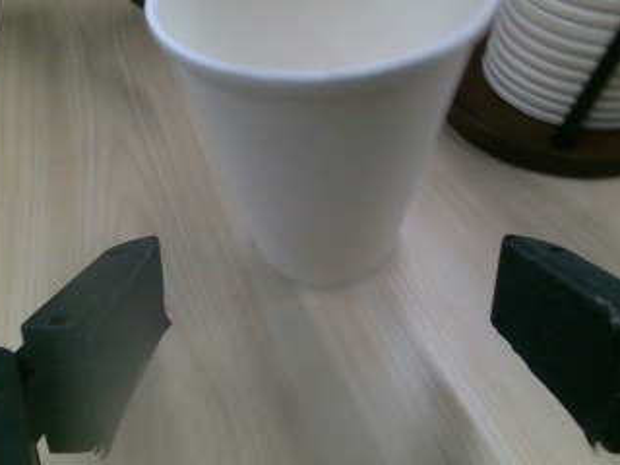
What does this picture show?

A white cup stands on a light wood-grain surface between two dark gripper fingers.

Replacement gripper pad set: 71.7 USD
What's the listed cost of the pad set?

71.7 USD

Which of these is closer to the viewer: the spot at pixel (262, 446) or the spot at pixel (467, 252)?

The spot at pixel (262, 446)

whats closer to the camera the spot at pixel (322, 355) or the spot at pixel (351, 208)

The spot at pixel (351, 208)

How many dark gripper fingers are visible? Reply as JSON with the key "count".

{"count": 2}

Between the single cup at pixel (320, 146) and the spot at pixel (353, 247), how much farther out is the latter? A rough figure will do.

4 cm

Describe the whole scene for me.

A plain white cup sits upright on a pale wood-grain surface, with a dark gripper finger on either side in the foreground. At the upper right, a stack of white ridged items sits on a dark round base with a thin dark upright bar.

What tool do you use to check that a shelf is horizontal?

A spirit level

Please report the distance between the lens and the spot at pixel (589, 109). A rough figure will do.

15 cm

